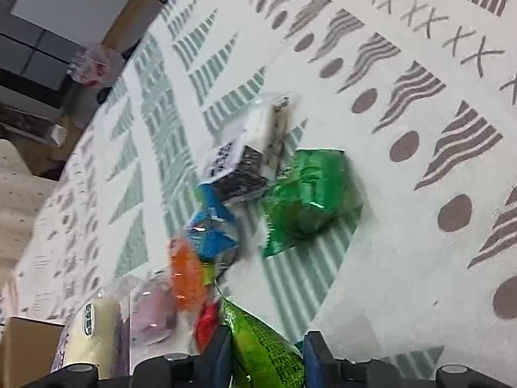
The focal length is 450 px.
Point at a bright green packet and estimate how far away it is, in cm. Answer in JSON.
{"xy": [311, 192], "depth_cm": 20.6}
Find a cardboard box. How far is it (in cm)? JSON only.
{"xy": [25, 348], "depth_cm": 31.1}
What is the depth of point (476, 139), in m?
0.176
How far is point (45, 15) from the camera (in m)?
2.258
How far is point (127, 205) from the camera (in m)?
0.461
